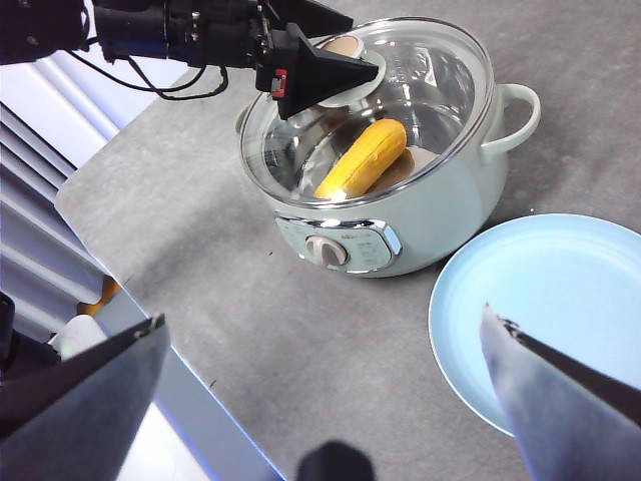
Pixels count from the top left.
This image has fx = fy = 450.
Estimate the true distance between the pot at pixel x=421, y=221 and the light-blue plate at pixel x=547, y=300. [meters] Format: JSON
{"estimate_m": 0.129}
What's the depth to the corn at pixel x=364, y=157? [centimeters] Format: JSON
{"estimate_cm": 45.2}
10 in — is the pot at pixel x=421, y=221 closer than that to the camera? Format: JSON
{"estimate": false}
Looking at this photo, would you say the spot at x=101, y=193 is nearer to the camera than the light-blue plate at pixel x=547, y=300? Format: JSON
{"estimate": false}
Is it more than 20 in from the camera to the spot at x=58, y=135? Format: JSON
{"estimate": true}
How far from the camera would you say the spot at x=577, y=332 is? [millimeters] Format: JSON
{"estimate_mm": 370}
